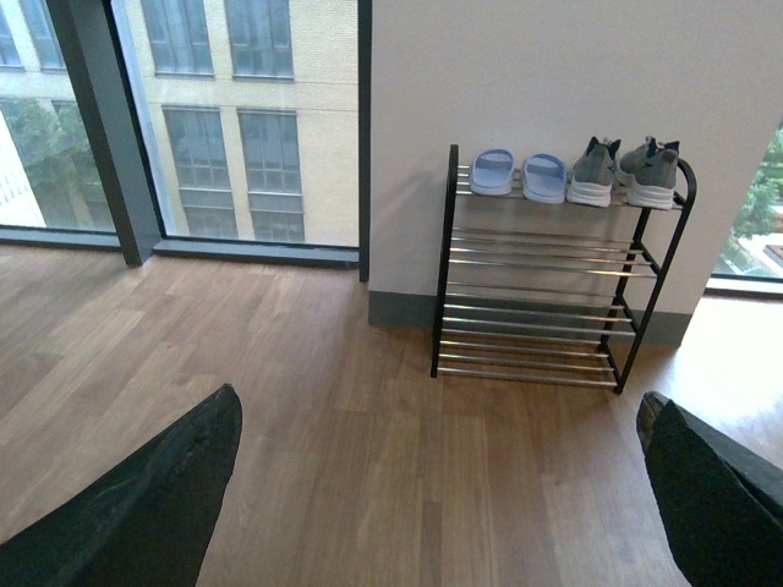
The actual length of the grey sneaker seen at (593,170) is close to 0.12 m.
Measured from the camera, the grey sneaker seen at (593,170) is 0.95 m away.
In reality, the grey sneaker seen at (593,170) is 0.08 m wide.
